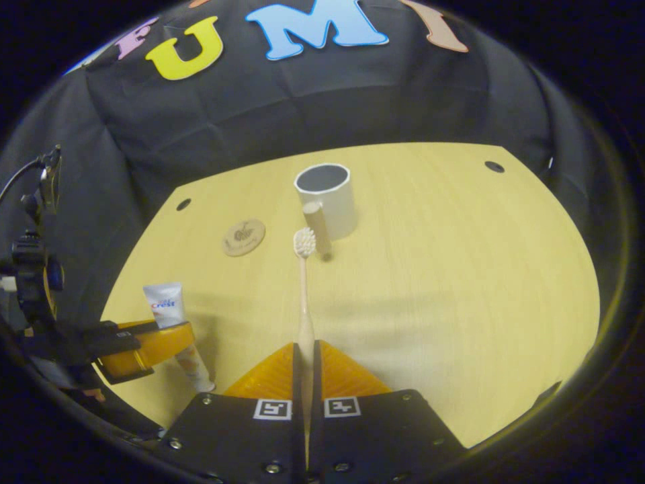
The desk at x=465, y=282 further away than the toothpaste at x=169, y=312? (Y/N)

Y.

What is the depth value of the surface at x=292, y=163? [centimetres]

Roughly 54.3 cm.

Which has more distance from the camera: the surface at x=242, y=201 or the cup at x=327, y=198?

The surface at x=242, y=201.

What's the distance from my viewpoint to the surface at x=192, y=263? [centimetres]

Roughly 35.7 cm.

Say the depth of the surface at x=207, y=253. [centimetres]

Roughly 36.6 cm.

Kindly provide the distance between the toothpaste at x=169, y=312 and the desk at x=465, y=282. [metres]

Roughly 0.353 m.

